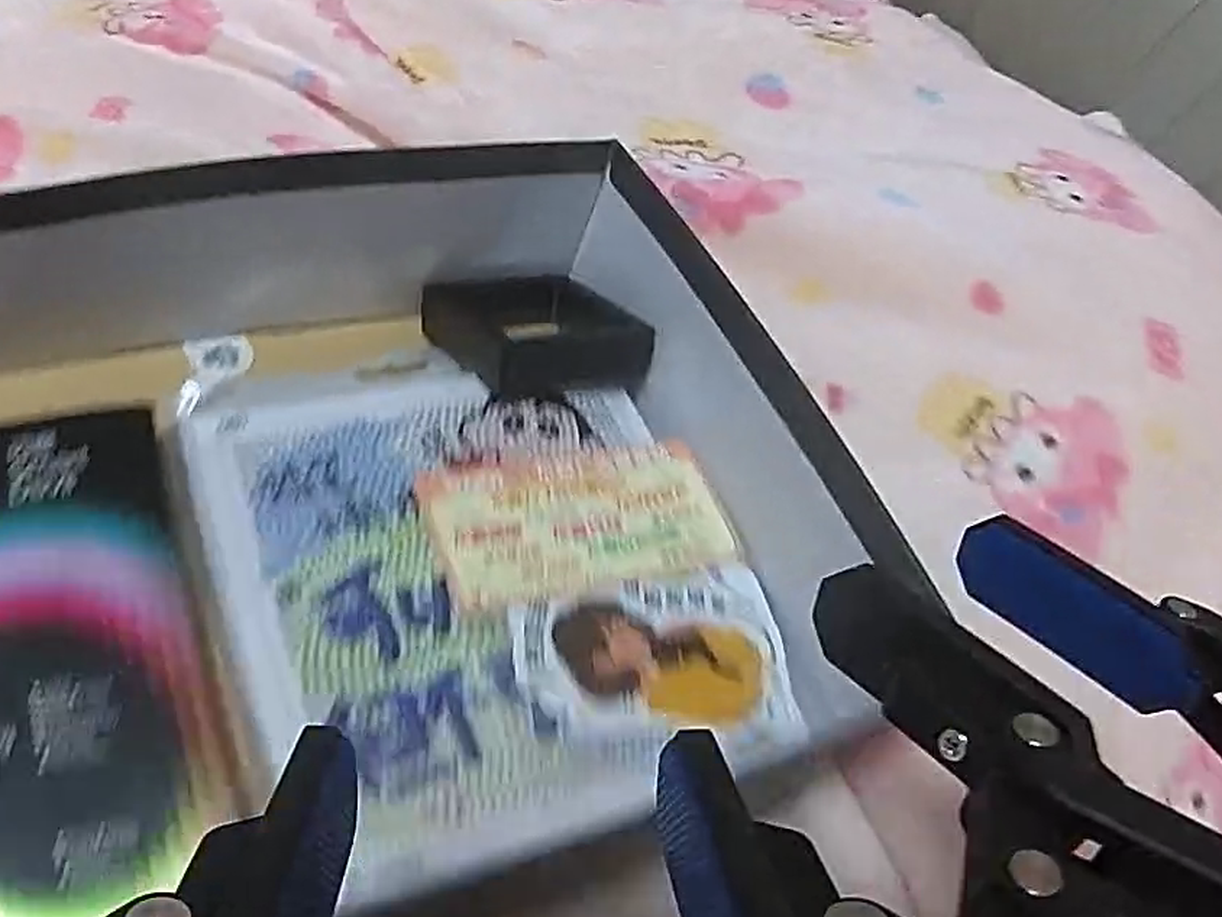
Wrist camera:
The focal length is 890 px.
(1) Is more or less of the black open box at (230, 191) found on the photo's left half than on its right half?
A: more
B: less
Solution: A
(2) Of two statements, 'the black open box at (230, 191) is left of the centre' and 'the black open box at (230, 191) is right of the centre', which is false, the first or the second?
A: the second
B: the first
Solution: A
